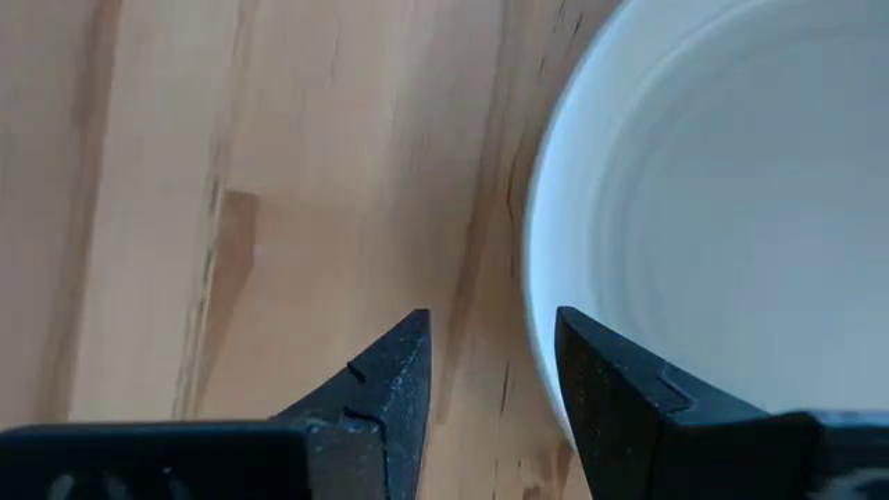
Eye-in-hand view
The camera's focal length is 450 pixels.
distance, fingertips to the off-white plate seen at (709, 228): 0.082 m
